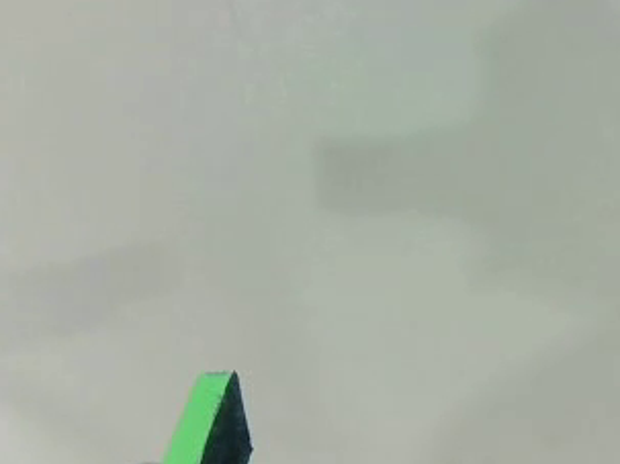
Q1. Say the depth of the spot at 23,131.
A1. roughly 306 millimeters

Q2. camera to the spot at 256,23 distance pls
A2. roughly 277 millimeters

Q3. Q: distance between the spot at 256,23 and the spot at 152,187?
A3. roughly 81 millimeters

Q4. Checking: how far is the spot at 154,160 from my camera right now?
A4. roughly 302 millimeters

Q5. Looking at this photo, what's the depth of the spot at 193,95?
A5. roughly 290 millimeters

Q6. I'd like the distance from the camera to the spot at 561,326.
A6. roughly 303 millimeters

